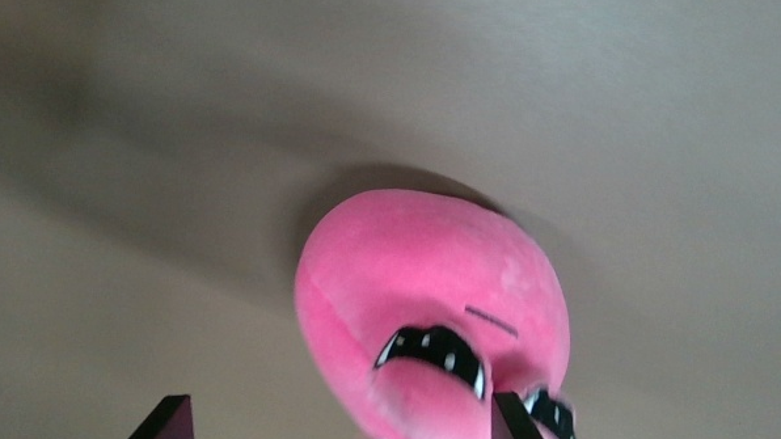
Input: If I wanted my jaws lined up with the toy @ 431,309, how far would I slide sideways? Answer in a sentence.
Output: The lateral shift required before the jaws line up with the toy @ 431,309 is 39 millimetres to the right.
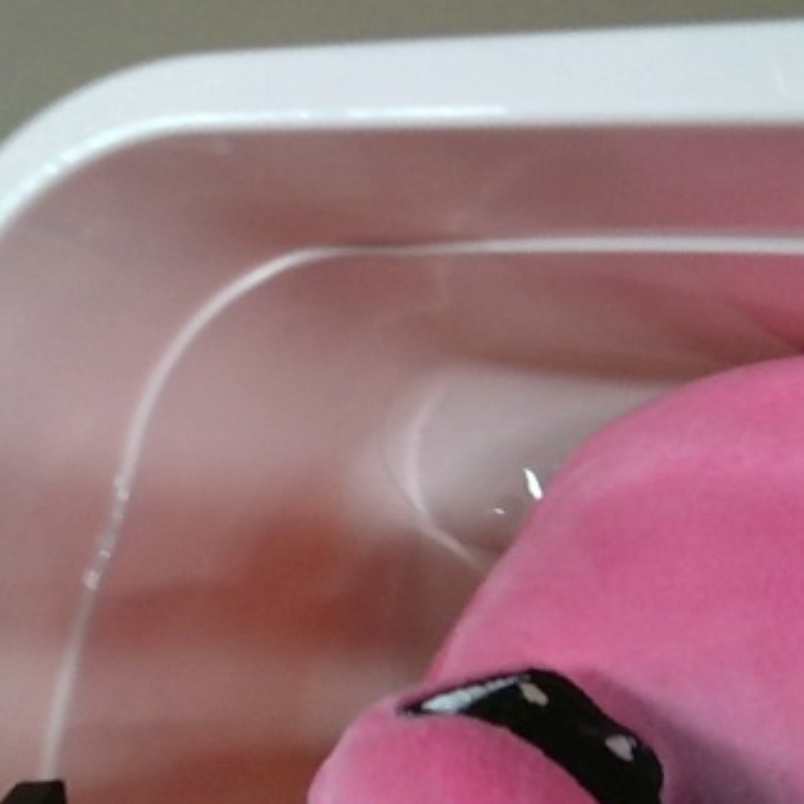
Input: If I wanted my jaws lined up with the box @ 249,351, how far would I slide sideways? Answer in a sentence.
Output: The lateral shift required before the jaws line up with the box @ 249,351 is 23 millimetres to the left.
